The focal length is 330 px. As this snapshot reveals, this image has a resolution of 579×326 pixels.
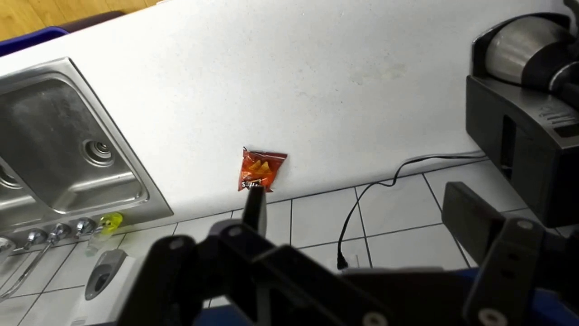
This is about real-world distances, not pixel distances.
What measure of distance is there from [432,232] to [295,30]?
57.5 cm

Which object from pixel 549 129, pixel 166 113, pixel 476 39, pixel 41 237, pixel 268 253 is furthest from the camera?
pixel 41 237

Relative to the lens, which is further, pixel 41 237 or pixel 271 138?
pixel 41 237

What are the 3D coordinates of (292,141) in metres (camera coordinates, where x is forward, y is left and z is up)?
(0.926, -0.003, 0.061)

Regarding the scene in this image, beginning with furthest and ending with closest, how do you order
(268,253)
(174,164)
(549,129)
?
(174,164) > (549,129) > (268,253)

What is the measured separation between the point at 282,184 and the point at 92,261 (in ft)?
2.086

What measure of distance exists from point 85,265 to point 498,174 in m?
1.235

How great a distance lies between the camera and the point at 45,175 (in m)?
1.056

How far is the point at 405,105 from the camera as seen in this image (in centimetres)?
85.5

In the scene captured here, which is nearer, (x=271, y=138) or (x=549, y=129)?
(x=549, y=129)

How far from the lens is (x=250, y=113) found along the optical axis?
88.1 cm

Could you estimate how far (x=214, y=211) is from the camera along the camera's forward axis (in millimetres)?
1089

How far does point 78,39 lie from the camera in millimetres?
786

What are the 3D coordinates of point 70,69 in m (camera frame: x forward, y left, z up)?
(0.830, 0.552, 0.234)

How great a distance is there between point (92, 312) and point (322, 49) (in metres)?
0.809

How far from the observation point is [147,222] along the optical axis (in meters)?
1.125

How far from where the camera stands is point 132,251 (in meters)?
1.058

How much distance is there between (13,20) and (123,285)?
1.903 metres

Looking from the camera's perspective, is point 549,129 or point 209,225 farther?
point 209,225

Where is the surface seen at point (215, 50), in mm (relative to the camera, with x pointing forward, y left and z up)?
(789, 180, 267)

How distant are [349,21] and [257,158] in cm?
42.9

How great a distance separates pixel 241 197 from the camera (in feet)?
3.444

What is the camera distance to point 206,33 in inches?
30.21
